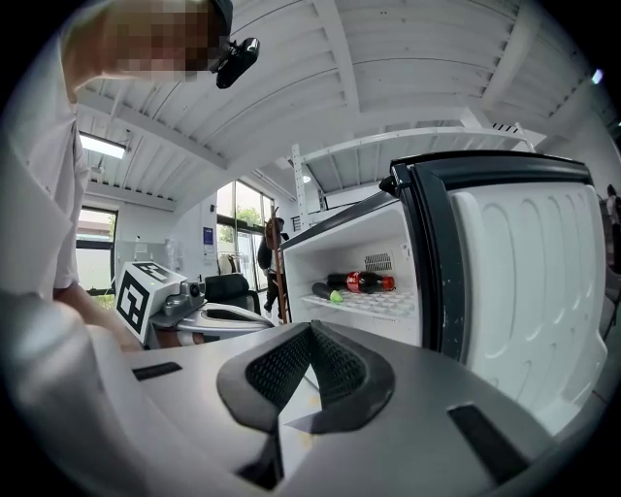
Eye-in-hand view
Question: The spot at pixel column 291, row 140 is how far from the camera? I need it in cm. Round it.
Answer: 156 cm

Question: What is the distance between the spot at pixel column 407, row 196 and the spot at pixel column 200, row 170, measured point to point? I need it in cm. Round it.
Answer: 281 cm

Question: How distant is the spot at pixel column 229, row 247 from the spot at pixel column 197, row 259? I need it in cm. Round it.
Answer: 111 cm

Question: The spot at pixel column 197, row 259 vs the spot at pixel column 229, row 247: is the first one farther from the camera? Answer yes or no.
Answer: No

